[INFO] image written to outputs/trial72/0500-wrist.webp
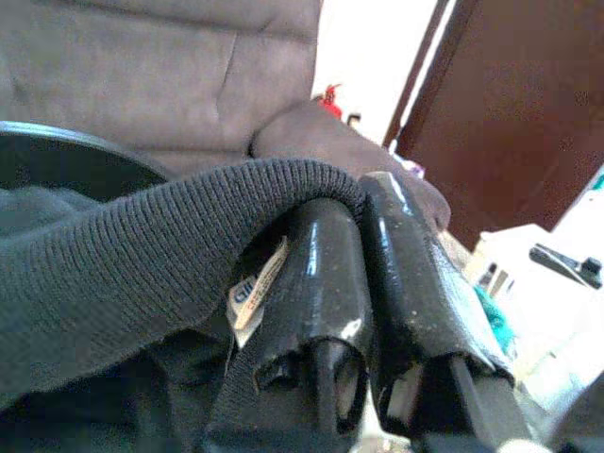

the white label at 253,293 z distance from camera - 8 centimeters
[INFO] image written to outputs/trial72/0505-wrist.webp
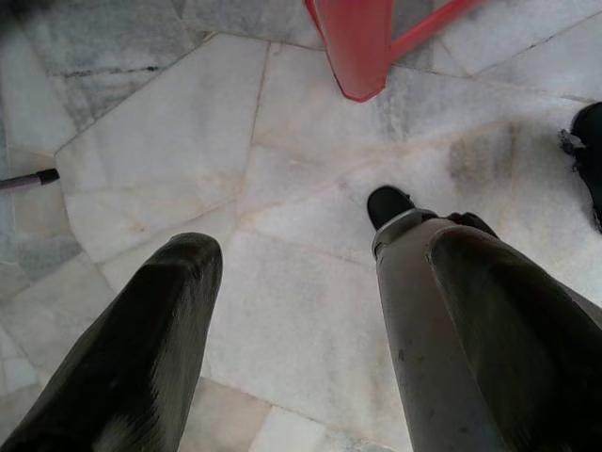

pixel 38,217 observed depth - 76 centimeters
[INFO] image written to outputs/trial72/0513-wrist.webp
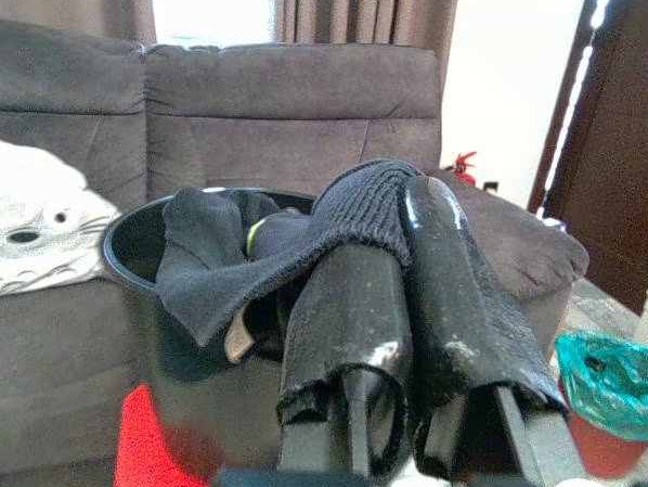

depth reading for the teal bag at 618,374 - 108 centimeters
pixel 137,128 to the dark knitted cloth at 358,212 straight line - 116 centimeters
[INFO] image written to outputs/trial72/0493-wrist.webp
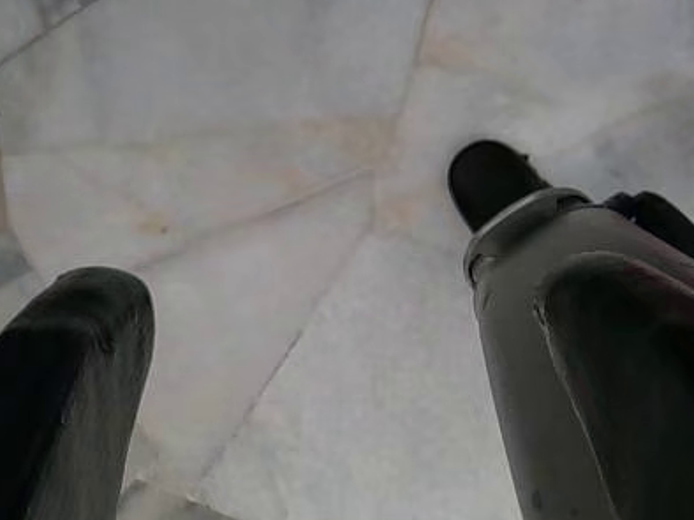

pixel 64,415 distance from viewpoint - 6 centimeters
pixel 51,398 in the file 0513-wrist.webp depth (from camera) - 70 centimeters
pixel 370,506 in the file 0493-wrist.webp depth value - 66 centimeters
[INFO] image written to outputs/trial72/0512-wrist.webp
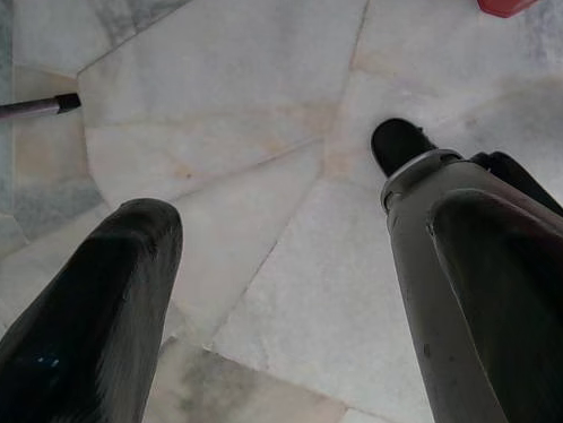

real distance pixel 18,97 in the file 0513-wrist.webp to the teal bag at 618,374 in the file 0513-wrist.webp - 156 centimeters
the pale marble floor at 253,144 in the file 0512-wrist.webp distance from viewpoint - 63 centimeters
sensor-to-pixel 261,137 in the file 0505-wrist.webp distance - 63 centimeters
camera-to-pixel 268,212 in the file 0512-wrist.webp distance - 65 centimeters
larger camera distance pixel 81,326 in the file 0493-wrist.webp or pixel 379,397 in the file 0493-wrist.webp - pixel 379,397 in the file 0493-wrist.webp
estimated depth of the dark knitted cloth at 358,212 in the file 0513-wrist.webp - 7 centimeters
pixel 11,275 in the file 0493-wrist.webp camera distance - 68 centimeters
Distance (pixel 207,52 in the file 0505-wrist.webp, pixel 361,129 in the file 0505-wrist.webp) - 28 centimeters
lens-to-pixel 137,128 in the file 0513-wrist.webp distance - 110 centimeters
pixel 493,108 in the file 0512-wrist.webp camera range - 57 centimeters
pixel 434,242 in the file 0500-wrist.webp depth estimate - 7 centimeters
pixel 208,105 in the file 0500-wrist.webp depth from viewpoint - 92 centimeters
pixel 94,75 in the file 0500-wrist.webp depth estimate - 79 centimeters
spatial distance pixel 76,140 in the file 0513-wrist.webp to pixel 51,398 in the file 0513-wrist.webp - 60 centimeters
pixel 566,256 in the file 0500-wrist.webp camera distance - 114 centimeters
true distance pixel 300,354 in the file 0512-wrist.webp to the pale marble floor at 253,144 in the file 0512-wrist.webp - 31 centimeters
